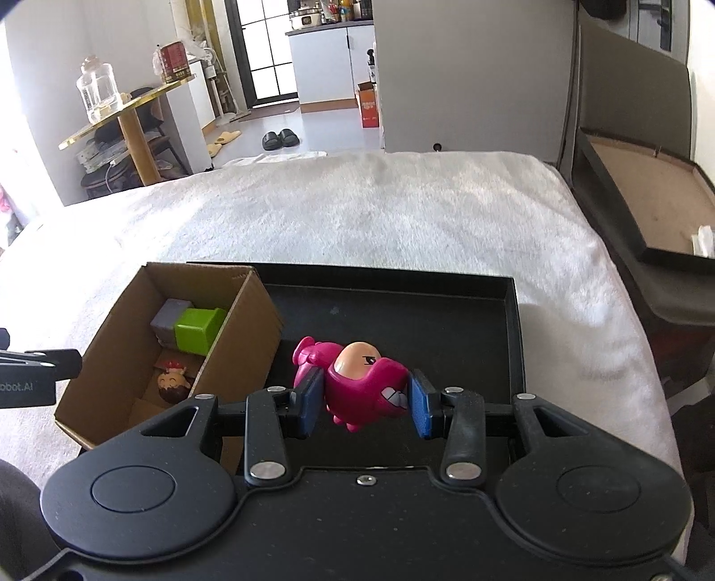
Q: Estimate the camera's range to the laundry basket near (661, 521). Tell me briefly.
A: I can't answer that: there isn't a laundry basket in the photo.
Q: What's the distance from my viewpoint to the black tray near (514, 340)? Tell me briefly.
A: Measured from the camera, the black tray near (514, 340) is 285 mm away.
